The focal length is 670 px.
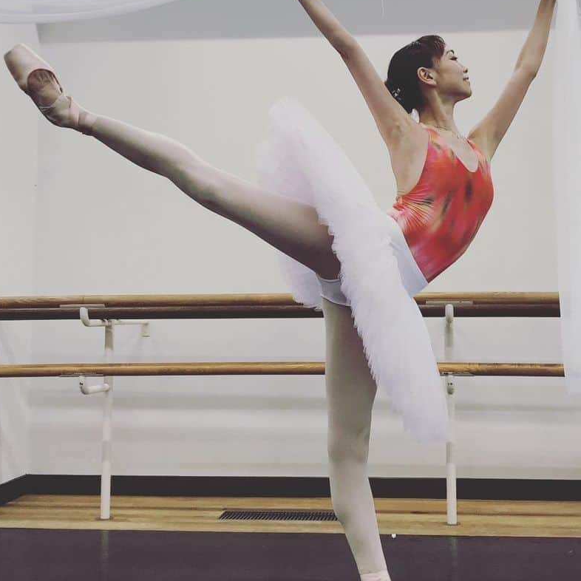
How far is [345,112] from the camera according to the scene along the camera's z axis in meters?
3.30

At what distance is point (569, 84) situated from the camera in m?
1.56

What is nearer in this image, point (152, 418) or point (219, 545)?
point (219, 545)

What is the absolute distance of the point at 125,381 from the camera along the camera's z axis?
3238mm

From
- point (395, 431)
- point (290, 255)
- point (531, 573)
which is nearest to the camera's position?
point (290, 255)

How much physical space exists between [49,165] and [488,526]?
8.68 ft

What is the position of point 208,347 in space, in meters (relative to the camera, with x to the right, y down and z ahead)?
(-0.39, 0.28, 3.21)

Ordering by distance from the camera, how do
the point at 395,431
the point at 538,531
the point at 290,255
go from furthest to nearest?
the point at 395,431
the point at 538,531
the point at 290,255

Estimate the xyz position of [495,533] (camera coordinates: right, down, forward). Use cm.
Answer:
(76, 89, 245)

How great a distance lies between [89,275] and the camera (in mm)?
3332

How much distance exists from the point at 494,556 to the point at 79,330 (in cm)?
214

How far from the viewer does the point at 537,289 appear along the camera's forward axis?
312 centimetres

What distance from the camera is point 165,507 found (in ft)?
9.55

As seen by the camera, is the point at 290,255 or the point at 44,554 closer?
the point at 290,255

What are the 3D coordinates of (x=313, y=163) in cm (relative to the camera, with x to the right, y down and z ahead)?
(4, -23, 124)

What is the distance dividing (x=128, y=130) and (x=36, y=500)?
7.82ft

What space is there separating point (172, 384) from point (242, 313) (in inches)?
26.5

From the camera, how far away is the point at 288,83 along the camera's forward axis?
11.0ft

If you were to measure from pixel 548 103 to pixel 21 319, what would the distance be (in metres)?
2.60

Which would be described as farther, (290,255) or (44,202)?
(44,202)

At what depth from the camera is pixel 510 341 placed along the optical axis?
311 cm

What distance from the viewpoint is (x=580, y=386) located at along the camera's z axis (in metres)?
1.39

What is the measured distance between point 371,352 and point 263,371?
144cm
